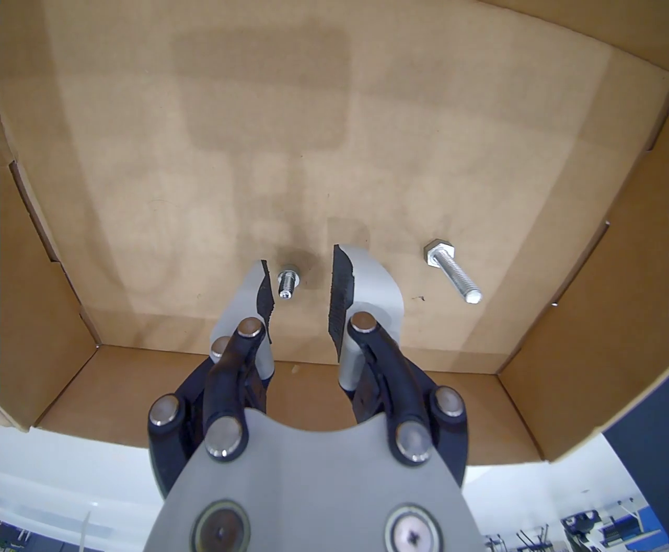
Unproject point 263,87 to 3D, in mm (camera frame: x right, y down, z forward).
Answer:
(-23, -70, 96)

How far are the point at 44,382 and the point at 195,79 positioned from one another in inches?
7.25

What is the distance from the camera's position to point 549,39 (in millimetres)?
83

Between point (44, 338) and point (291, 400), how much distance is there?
0.148m

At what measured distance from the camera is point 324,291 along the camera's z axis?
14.9cm

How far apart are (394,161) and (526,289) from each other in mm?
115

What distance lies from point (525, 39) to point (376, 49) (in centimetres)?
5.7

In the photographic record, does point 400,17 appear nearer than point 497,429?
Yes

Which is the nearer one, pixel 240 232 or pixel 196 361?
pixel 240 232

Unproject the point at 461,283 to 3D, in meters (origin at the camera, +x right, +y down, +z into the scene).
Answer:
(0.061, 0.007, 0.108)

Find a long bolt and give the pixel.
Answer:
(452, 272)

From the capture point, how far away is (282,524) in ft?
0.147

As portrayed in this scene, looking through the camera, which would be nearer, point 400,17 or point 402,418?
point 402,418

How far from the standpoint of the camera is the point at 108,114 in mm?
101

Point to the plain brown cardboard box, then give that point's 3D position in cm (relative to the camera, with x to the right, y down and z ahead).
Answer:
[156, 130], at (-7.0, -5.8, 10.5)

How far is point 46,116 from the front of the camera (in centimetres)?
10.0

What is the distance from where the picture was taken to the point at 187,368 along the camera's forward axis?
171 millimetres

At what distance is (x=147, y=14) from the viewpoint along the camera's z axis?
83 mm

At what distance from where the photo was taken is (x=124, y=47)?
0.088 meters

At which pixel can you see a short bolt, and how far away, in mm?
(287,282), 131 mm
